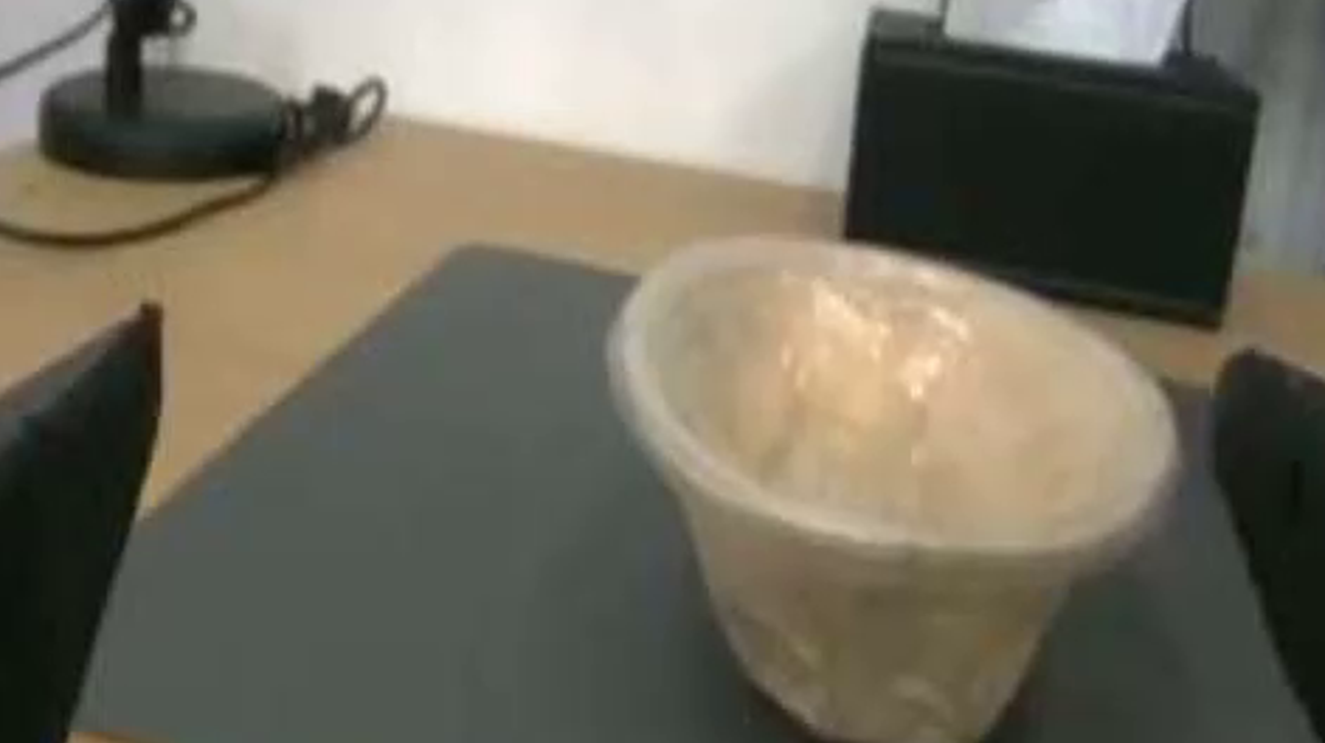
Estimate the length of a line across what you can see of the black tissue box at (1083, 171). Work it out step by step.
Actual size ≈ 19.3 cm
Edge pixels: (854, 136), (1241, 196)
Size in pixels = √((1241 − 854)² + (196 − 136)²) = 392 px
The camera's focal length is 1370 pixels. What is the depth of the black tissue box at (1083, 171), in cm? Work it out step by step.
Depth = focal length × actual size / size in pixels = 1370 × 19.3 / 392 = 67.5 cm
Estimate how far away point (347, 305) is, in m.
0.616
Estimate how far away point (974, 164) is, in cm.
70.9
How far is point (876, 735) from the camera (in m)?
0.349
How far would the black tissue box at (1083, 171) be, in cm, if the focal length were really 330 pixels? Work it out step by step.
Depth = focal length × actual size / size in pixels = 330 × 19.3 / 392 = 16.2 cm
